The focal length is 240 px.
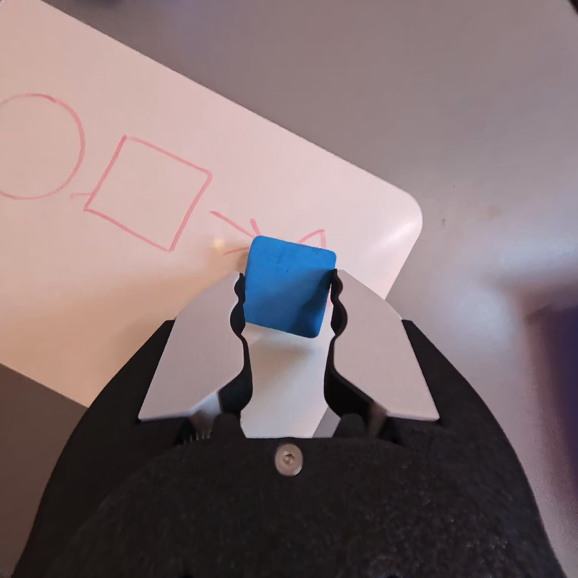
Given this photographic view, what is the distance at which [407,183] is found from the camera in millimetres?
165

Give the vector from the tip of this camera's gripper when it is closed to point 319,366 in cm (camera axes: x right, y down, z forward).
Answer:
(2.1, 6.1, 2.2)

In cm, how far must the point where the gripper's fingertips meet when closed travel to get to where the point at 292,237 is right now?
3.4

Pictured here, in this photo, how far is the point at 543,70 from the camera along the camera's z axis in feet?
0.535

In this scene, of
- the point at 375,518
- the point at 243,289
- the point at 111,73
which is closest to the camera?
the point at 375,518

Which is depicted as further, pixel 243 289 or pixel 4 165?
pixel 4 165

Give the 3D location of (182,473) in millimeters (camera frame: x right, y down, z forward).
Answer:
(-21, 36, 47)

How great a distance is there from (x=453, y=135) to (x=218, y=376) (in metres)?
0.207

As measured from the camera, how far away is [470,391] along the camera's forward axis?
0.067 meters

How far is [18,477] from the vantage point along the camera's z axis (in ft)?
0.551

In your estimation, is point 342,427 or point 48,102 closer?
point 342,427

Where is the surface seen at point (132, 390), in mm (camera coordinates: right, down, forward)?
(-43, 28, 67)

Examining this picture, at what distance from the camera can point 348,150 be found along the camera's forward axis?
0.541 feet

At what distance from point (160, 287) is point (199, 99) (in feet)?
0.428

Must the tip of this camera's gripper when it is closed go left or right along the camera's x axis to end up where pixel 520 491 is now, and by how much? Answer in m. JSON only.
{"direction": "right", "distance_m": 0.047}

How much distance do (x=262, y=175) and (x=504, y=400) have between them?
226 mm

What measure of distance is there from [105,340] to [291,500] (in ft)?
0.577

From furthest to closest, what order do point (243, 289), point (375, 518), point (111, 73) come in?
point (111, 73) → point (243, 289) → point (375, 518)

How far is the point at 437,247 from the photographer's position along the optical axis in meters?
0.165

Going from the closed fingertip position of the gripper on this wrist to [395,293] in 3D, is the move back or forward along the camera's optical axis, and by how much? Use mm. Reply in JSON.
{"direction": "forward", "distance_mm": 21}

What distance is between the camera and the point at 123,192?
16.5 centimetres

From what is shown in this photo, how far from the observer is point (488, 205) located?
0.165 metres

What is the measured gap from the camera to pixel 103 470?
51mm

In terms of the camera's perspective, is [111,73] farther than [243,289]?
Yes

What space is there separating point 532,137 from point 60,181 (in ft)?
1.054

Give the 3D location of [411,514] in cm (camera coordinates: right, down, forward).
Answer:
(2.1, 3.9, 4.2)

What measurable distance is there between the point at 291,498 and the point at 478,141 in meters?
0.224
